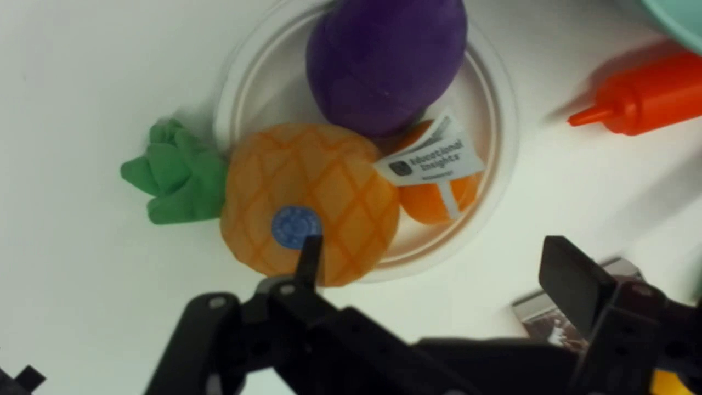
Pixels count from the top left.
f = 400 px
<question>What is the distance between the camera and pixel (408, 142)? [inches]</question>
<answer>8.8 inches.</answer>
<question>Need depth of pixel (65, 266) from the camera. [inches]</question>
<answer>11.5 inches.</answer>
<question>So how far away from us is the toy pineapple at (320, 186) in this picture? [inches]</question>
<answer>7.3 inches.</answer>
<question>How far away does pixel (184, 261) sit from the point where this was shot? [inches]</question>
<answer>11.1 inches.</answer>
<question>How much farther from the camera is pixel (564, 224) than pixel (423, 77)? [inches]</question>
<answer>2.8 inches.</answer>
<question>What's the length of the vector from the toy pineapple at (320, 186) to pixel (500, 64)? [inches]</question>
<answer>5.1 inches.</answer>
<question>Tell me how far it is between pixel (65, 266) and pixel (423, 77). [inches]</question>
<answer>11.1 inches.</answer>
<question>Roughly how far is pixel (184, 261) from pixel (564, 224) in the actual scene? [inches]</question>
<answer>10.0 inches.</answer>
